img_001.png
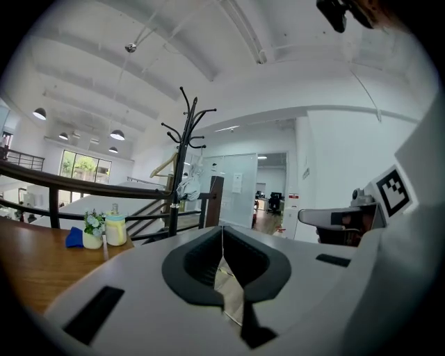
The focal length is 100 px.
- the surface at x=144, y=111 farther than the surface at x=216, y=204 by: 133 cm
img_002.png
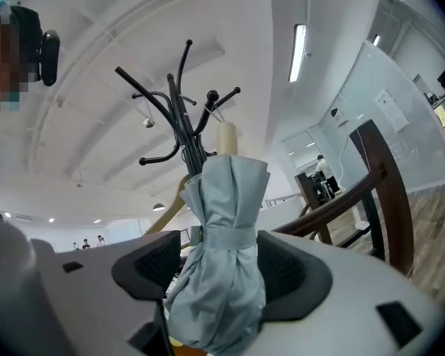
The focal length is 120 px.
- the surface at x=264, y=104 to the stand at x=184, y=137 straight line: 178 cm
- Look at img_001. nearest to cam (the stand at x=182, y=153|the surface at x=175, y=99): the stand at x=182, y=153
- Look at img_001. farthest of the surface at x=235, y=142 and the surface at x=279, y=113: the surface at x=235, y=142
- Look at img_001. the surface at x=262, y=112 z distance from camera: 125 cm
